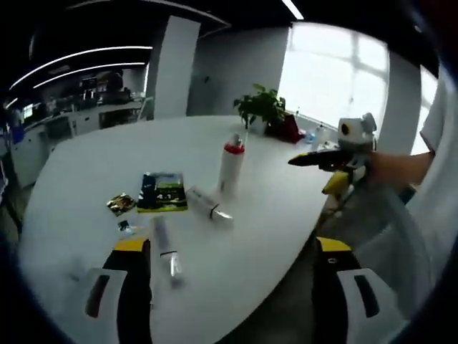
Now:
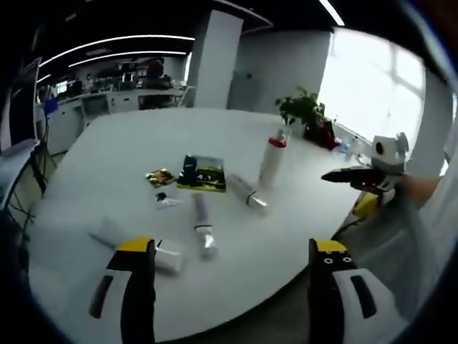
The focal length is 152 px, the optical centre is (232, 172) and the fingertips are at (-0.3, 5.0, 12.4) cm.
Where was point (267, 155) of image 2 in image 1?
[224, 164]
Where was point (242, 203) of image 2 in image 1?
[205, 219]
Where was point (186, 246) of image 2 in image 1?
[155, 275]
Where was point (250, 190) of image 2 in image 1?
[211, 205]
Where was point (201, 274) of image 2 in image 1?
[174, 303]
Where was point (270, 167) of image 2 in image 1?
[229, 176]
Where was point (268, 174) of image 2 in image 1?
[228, 184]
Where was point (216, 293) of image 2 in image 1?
[193, 319]
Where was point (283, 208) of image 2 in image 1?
[249, 217]
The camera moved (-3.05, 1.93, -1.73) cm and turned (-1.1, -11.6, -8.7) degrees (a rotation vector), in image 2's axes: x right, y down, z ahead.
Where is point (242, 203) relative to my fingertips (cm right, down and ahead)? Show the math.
In image 1: (205, 219)
Lens distortion: too large to triangulate
Depth ≈ 33.4 cm
Right of the camera ≈ 2.2 cm
Down from the camera ≈ 7.1 cm
Offset = (right, down, depth) - fingertips = (2.2, 7.1, 33.4) - (-0.3, 5.0, 12.4) = (2.5, 2.1, 21.0) cm
Between the fingers? no
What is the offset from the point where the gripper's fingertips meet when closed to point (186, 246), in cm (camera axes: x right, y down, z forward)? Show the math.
In image 1: (155, 275)
Lens distortion: too large to triangulate
Depth ≈ 22.1 cm
Right of the camera ≈ -7.6 cm
Down from the camera ≈ 12.1 cm
Offset = (right, down, depth) - fingertips = (-7.6, 12.1, 22.1) - (-0.3, 5.0, 12.4) = (-7.3, 7.1, 9.7) cm
Between the fingers? no
